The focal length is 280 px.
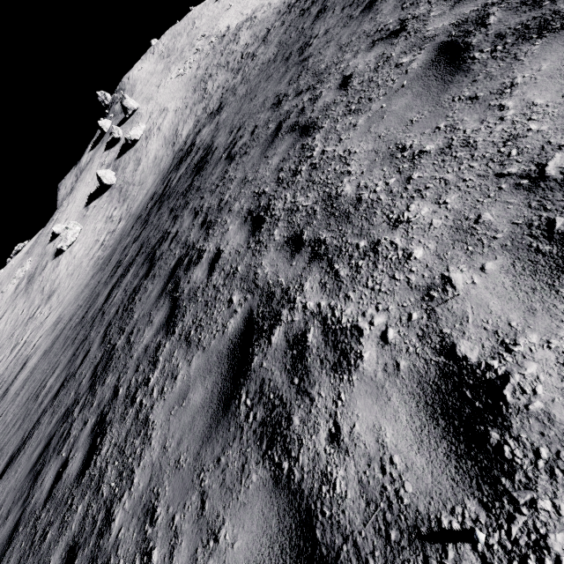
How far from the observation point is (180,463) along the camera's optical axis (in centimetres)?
255

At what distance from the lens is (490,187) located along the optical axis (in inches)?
77.4

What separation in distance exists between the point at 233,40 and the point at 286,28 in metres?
22.1

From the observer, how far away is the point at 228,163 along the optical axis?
8594mm

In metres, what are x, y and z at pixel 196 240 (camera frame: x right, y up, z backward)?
(-1.92, 0.94, -6.36)

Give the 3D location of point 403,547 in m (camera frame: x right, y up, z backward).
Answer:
(0.54, -1.19, -1.26)

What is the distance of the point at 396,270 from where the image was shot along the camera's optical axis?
2.11m

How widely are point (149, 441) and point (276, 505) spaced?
202 cm

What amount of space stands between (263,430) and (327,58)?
8.58 meters

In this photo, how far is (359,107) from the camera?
13.7 ft

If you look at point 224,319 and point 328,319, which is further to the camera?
point 224,319

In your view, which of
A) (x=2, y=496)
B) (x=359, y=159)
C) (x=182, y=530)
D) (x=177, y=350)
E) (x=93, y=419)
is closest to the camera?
(x=182, y=530)

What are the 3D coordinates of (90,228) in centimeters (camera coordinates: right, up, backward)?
(-2271, 632, -3341)

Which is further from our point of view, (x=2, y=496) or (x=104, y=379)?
(x=2, y=496)

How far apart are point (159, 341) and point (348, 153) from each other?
3967mm

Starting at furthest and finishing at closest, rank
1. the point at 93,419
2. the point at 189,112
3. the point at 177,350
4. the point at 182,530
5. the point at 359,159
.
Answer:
1. the point at 189,112
2. the point at 93,419
3. the point at 177,350
4. the point at 359,159
5. the point at 182,530

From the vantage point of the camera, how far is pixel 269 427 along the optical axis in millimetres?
2092

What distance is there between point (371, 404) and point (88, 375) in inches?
277

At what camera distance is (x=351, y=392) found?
1.83 m

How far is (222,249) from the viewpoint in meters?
4.86

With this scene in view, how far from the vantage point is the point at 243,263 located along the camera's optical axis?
3.97 metres

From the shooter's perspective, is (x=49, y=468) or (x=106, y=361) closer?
(x=49, y=468)

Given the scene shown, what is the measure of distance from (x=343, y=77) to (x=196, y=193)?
19.6 feet
